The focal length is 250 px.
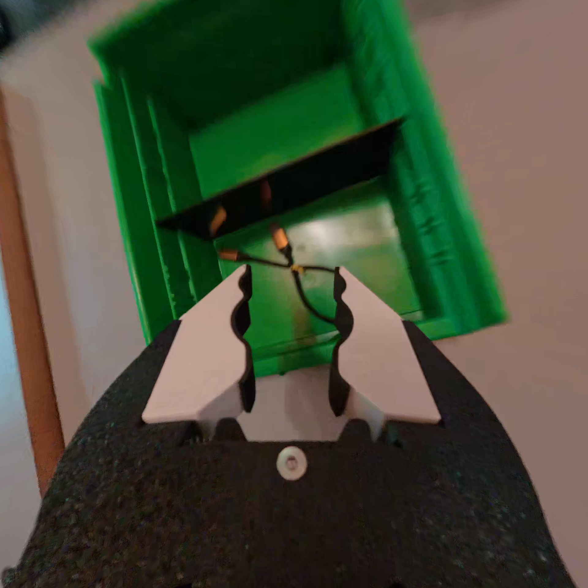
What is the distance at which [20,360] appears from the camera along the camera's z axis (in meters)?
0.306

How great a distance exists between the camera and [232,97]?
26.0cm

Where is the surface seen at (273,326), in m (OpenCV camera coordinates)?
(-0.022, 0.033, 0.256)

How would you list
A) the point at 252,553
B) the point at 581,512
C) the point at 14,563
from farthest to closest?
the point at 14,563, the point at 581,512, the point at 252,553

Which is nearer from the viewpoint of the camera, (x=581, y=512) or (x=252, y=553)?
(x=252, y=553)

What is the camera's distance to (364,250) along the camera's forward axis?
0.238 meters

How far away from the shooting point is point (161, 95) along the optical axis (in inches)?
9.54

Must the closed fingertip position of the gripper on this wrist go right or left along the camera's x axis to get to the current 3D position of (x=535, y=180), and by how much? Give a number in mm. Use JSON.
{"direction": "right", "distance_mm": 205}

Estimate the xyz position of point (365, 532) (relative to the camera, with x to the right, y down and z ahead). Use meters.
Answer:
(0.012, 0.040, 0.041)

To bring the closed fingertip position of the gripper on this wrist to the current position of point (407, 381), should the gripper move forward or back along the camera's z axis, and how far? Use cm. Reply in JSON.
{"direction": "back", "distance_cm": 8.1}

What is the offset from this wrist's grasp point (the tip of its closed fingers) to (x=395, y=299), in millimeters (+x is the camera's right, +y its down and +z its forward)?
(95, 19, 77)

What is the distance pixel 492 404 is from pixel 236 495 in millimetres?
252

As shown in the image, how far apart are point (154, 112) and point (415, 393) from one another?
1.027 ft

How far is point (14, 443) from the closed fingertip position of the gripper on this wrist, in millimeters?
422

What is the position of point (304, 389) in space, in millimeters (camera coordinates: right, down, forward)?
(11, 96, 249)

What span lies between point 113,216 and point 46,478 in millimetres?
328

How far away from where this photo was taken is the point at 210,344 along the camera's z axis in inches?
3.26

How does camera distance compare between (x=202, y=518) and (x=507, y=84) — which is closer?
(x=202, y=518)

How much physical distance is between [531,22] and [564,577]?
36.7 cm

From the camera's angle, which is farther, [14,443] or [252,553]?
[14,443]

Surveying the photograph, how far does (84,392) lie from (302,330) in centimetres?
29.2

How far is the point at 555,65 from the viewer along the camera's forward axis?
208 mm

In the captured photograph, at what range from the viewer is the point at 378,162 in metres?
0.209

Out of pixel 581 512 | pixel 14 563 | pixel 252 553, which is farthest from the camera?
pixel 14 563

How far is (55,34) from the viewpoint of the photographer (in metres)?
0.344

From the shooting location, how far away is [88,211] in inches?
12.54

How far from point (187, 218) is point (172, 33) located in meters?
0.147
